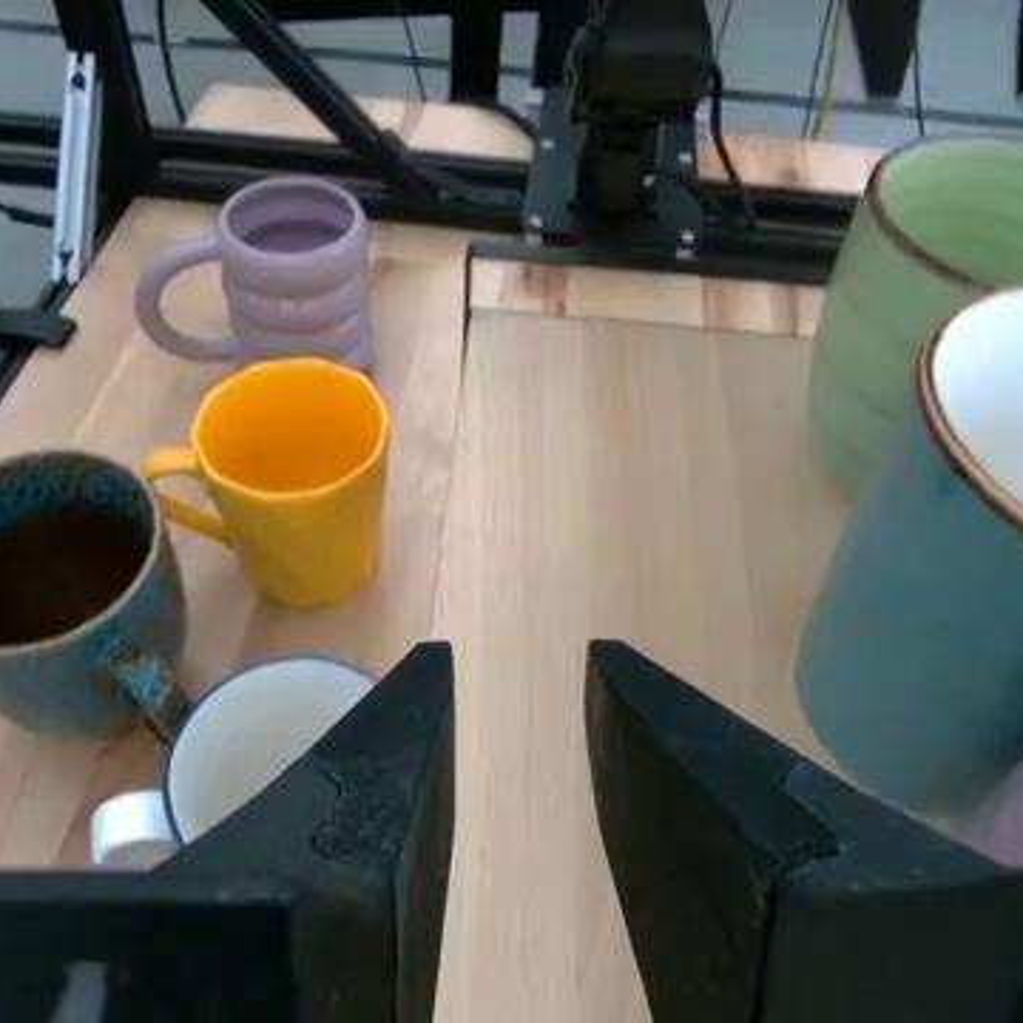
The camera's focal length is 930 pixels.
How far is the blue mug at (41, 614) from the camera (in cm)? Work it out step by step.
Physical size ≈ 11.3 cm
Opposite edges: (41, 453), (41, 728)
Apparent size = 728 - 453 = 275 px
Depth = focal length · physical size / apparent size = 930 · 11.3 / 275 = 38.2 cm
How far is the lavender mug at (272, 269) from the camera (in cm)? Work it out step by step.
Physical size ≈ 11.7 cm
Opposite edges: (153, 262), (369, 276)
Apparent size = √((369 - 153)² + (276 - 262)²) = 216 px
Depth = focal length · physical size / apparent size = 930 · 11.7 / 216 = 50.4 cm
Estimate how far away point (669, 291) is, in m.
0.63
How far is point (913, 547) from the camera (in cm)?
20.8
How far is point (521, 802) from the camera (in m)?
0.26
